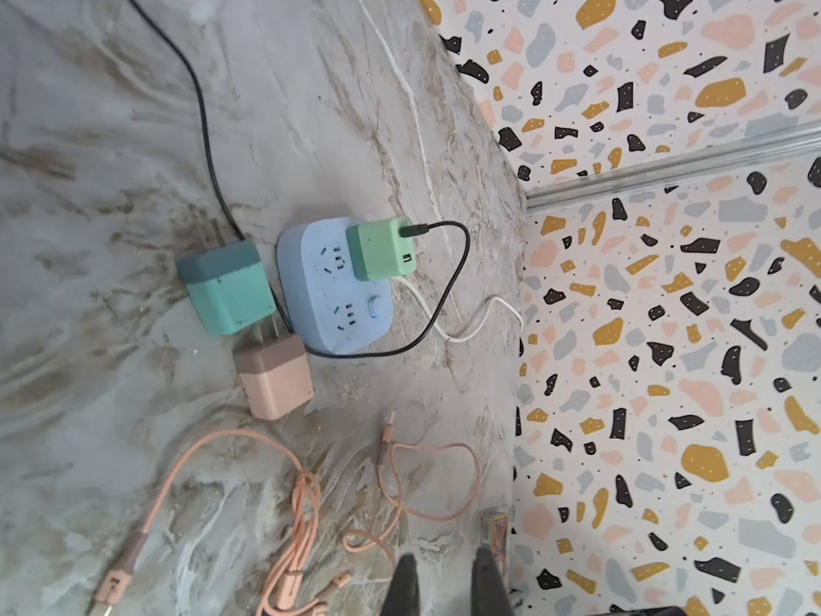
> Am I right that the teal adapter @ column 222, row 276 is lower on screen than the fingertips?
No.
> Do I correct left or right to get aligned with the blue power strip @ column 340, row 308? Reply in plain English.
The side of the gripper that the blue power strip @ column 340, row 308 is on is the left.
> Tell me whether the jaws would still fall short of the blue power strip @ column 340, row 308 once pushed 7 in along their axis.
Yes
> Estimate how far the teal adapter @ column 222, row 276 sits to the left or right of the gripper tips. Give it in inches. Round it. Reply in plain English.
Measured sideways from the fingers, the position of the teal adapter @ column 222, row 276 is 5 in left.
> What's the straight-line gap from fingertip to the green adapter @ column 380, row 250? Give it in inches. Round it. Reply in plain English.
The distance from the fingertips to the green adapter @ column 380, row 250 is 10 in.
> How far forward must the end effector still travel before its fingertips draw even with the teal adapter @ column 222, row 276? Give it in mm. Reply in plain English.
Ignoring sideways offset, the teal adapter @ column 222, row 276 is ahead of the fingertips along the approach axis by 165 mm.
